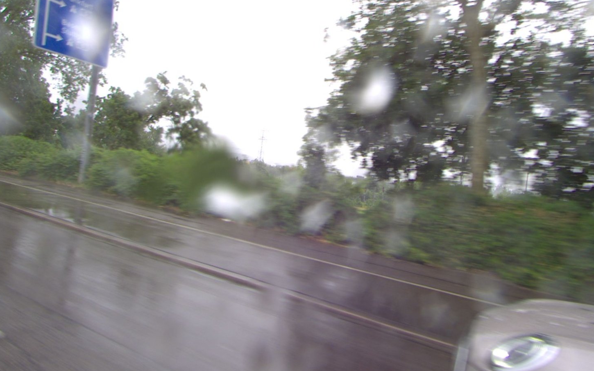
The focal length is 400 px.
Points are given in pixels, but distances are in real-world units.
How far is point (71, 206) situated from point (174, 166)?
558cm

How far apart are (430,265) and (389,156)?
4632 millimetres

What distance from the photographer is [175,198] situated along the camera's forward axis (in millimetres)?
12343

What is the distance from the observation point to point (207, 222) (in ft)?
35.0

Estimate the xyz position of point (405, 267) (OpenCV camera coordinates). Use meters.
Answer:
(2.20, 1.59, 8.24)

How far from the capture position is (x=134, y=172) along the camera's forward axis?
44.3ft

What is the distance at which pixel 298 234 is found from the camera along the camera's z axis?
10.3m

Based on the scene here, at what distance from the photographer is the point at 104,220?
1394 centimetres

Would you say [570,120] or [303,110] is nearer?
[570,120]

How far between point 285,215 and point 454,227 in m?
4.08

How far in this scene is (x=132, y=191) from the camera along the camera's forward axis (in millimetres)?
13376

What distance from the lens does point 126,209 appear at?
36.2ft

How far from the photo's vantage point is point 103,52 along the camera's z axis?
15.3 meters

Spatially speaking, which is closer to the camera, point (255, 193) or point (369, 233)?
point (369, 233)

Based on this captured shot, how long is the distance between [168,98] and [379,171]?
16.3m

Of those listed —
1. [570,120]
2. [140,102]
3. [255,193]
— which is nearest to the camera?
[570,120]

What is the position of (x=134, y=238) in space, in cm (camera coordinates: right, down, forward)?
(-552, 174, 1379)

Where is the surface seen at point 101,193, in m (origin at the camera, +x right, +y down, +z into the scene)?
(-6.83, 0.28, 14.11)

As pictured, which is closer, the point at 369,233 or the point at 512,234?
the point at 512,234

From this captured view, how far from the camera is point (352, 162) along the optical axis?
14857 mm

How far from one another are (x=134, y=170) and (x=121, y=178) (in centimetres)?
77

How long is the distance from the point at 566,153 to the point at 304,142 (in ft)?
32.8

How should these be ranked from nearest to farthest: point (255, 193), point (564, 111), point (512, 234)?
point (512, 234), point (564, 111), point (255, 193)
